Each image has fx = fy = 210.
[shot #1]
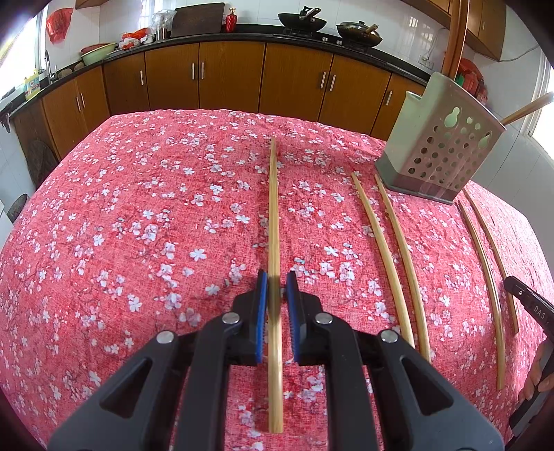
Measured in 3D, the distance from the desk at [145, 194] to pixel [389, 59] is 197.6cm.
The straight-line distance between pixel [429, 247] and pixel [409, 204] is 5.7cm.
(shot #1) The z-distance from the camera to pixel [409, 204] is 20.1cm.
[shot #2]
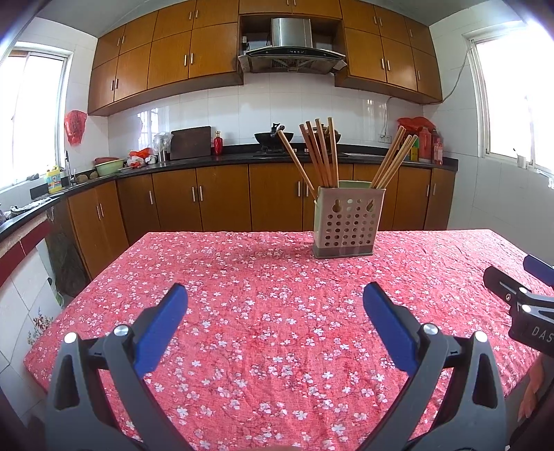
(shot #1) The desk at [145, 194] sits 15.9cm from the camera.
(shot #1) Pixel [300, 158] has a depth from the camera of 21.8cm.
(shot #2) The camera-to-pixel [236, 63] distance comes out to 129.1cm.
